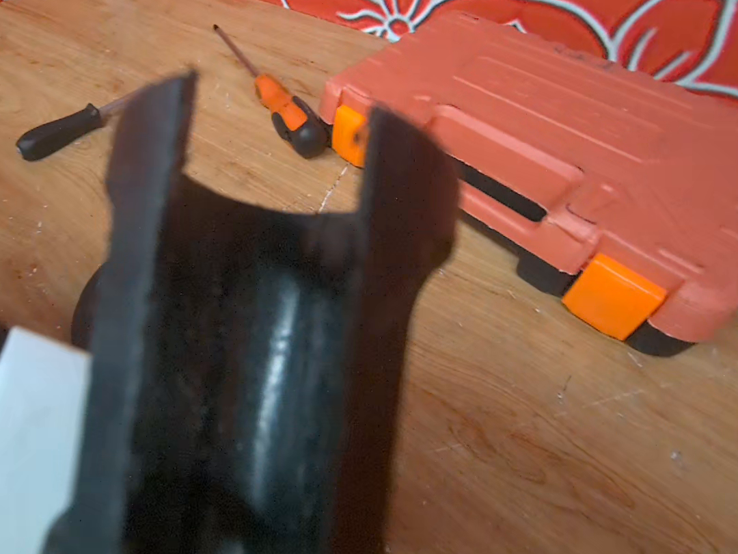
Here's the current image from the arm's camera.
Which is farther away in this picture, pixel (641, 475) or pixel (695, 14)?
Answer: pixel (695, 14)
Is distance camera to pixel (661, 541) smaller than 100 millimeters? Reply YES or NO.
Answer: NO
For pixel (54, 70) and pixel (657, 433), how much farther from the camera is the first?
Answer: 108 millimeters
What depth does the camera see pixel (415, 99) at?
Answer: 355 millimeters
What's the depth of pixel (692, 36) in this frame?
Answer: 464 millimeters
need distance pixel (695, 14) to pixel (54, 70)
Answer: 600 millimeters
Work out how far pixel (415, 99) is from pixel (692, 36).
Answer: 268 millimeters
